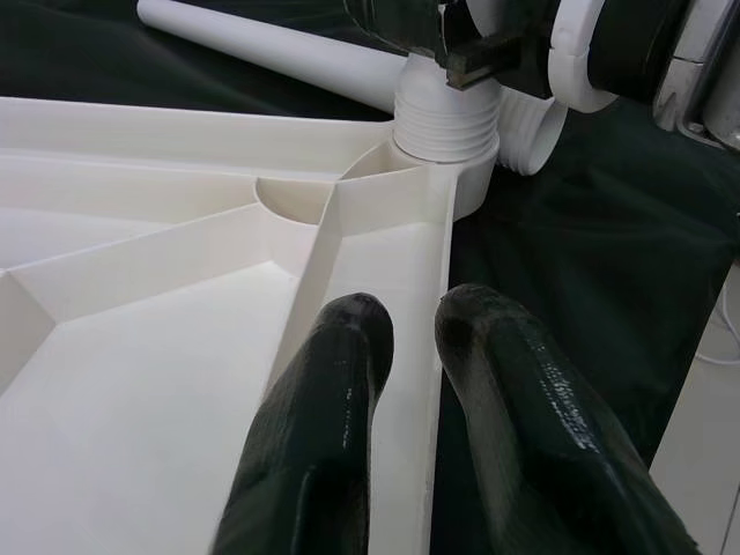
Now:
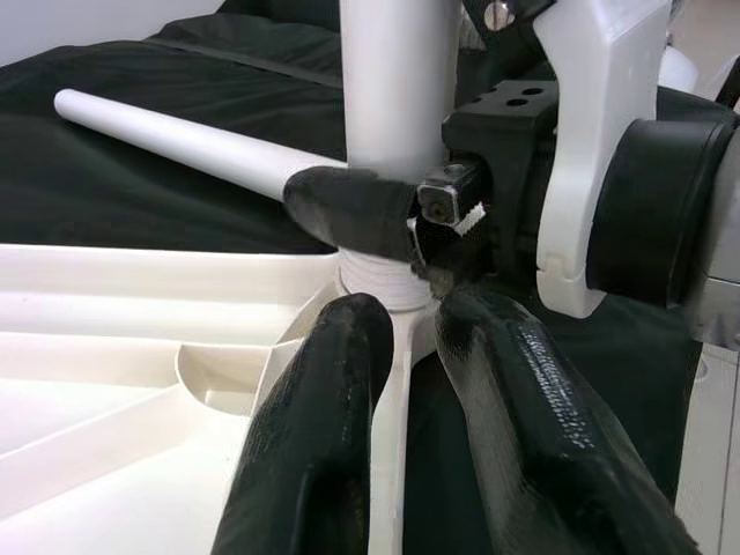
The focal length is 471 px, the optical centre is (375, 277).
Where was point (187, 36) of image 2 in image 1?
out of view
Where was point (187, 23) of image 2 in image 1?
out of view
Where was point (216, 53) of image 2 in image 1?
out of view
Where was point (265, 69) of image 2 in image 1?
out of view
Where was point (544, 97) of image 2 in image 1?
out of view
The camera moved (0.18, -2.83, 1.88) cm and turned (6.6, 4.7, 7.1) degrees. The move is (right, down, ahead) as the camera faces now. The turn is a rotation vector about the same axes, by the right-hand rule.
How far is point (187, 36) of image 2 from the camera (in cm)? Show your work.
Same point in image 1: out of view, so can't triangulate
Estimated depth ≈ 53.6 cm
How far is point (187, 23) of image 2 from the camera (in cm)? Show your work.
Same point in image 1: out of view, so can't triangulate
Estimated depth ≈ 55.8 cm
